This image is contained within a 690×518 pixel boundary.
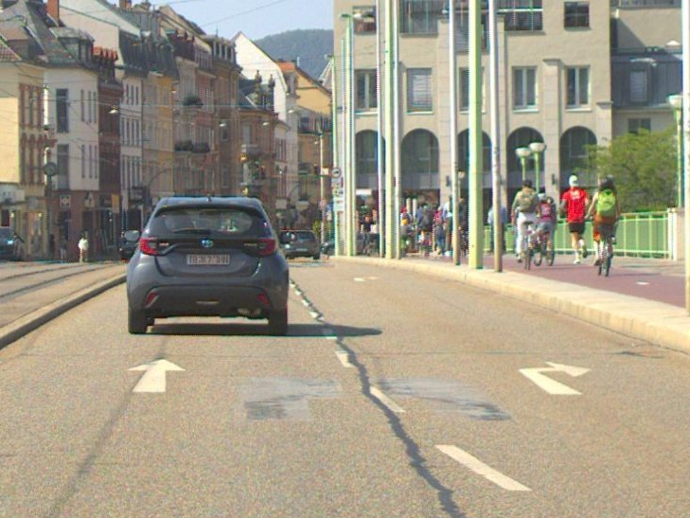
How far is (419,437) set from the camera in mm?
20143

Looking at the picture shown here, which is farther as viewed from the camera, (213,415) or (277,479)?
(213,415)

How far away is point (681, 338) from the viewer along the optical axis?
3306cm

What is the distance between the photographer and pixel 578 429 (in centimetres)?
2062

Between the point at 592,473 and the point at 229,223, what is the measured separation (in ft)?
54.7

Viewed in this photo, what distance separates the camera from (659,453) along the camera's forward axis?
19.0 metres

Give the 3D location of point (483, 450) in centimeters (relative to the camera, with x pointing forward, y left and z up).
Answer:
(1911, -81, -111)

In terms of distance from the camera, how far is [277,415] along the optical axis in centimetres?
2193

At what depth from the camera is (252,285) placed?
33.7 meters

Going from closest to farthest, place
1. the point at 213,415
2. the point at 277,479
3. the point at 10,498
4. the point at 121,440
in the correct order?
1. the point at 10,498
2. the point at 277,479
3. the point at 121,440
4. the point at 213,415

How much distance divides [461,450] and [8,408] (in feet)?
14.2

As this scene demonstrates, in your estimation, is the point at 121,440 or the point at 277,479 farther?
the point at 121,440

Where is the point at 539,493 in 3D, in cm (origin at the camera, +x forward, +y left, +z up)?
(1641, -98, -117)

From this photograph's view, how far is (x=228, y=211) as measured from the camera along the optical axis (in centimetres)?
3412

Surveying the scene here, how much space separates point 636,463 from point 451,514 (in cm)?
308

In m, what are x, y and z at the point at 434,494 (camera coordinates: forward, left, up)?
(16.42, -0.45, -1.18)

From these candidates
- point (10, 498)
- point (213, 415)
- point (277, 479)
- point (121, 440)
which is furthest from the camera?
point (213, 415)

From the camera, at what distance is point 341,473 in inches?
692

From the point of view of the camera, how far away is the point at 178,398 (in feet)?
77.6

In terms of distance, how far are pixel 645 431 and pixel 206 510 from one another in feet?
19.5

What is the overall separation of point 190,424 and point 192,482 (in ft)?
13.9

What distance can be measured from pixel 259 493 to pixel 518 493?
132 cm
